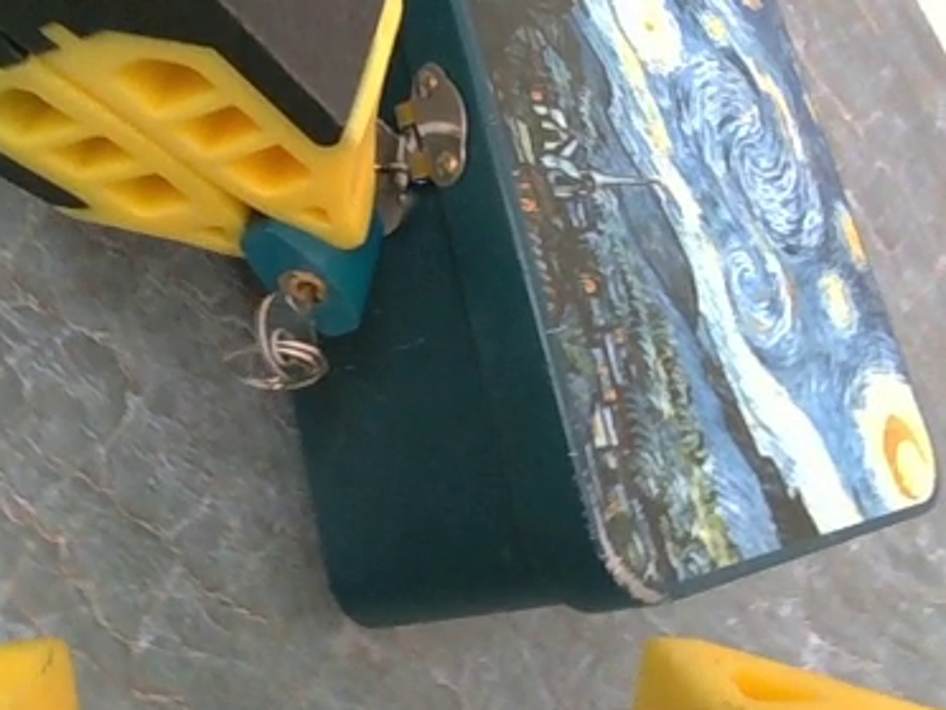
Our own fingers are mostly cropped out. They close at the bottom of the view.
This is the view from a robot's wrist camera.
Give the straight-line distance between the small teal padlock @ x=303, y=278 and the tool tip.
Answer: roughly 76 mm
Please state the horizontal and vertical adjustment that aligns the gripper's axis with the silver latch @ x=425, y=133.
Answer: 12 mm right, then 24 mm up
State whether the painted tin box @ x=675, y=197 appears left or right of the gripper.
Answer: right
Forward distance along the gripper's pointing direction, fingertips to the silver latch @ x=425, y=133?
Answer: roughly 105 mm
